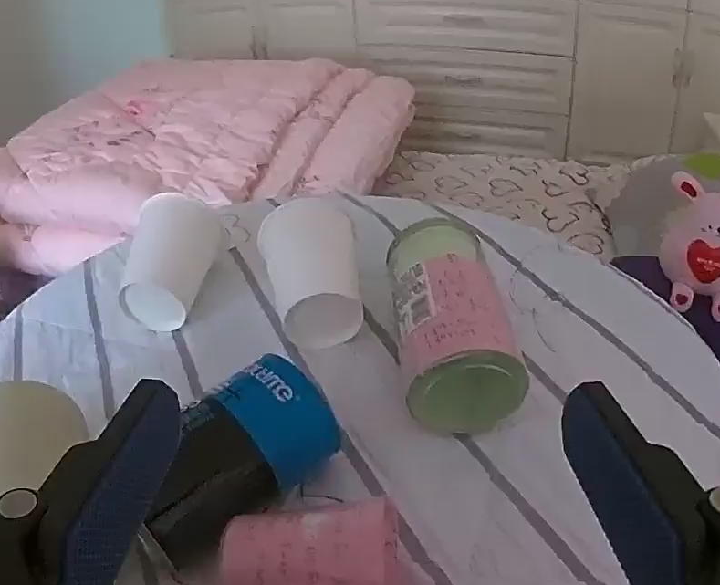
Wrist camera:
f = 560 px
How much further from the lens than the spot at 150,445 is the spot at 695,404? [centimeters]
Answer:
20.1
How far into the scene is the spot at 208,103, counting from the camera? [centimeters]
Answer:
127.4
Quick one: depth of the spot at 474,21? [centimeters]
Answer:
173.2
how far is the spot at 208,103 from the spot at 474,21 in real life
[centimeters]
Answer:
100.5
So how far away from us is the spot at 549,428 in this picture? [centimeters]
Answer:
30.3
Quick one: depth of the spot at 328,120? [centimeters]
Answer:
129.6
What's the camera depth reading for the spot at 434,496? [centimeters]
Answer:
27.5
